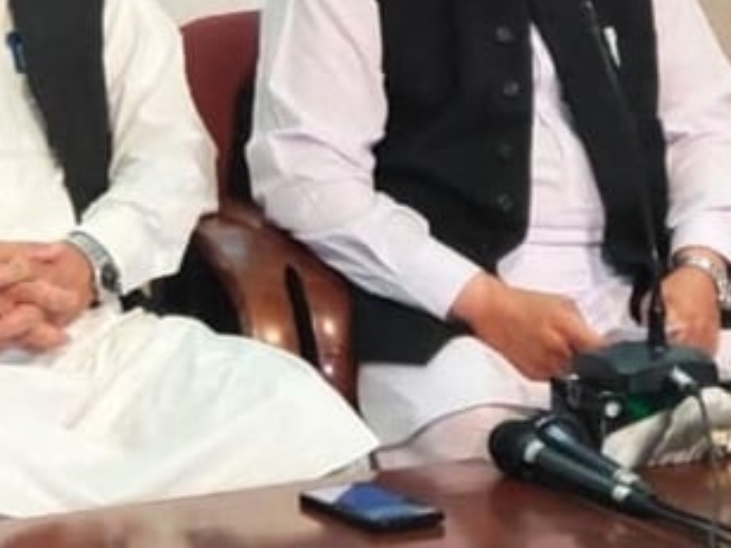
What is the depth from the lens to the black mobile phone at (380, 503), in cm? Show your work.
Opposite edges: (299, 496), (443, 518)
Actual size parallel to the image plane ≈ 13.7 cm
Size in pixels = √((443 − 299)² + (518 − 496)²) = 146 px
Focal length ≈ 2430 px
Distance = focal length × actual size ÷ size in pixels = 2430 × 13.7 ÷ 146 = 228.0 cm
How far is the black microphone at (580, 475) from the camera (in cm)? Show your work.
Opposite edges: (487, 442), (656, 498)
Actual size parallel to the image plane ≈ 17.4 cm
Size in pixels = √((656 − 487)² + (498 − 442)²) = 178 px
Distance = focal length × actual size ÷ size in pixels = 2430 × 17.4 ÷ 178 = 237.5 cm
